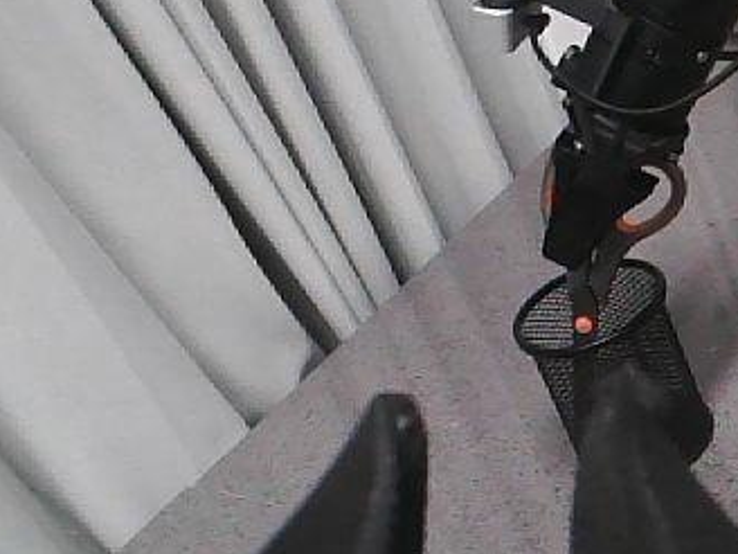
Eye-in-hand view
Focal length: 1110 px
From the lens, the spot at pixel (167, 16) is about 83.5 cm away.
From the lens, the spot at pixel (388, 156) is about 98.9 cm away.
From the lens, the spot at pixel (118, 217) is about 83.5 cm away.
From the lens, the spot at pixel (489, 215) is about 102.2 cm away.
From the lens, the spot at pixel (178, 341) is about 86.0 cm away.
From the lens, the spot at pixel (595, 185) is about 54.7 cm away.
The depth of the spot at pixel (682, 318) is 73.2 cm.
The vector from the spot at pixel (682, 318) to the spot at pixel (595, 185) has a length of 22.1 cm.
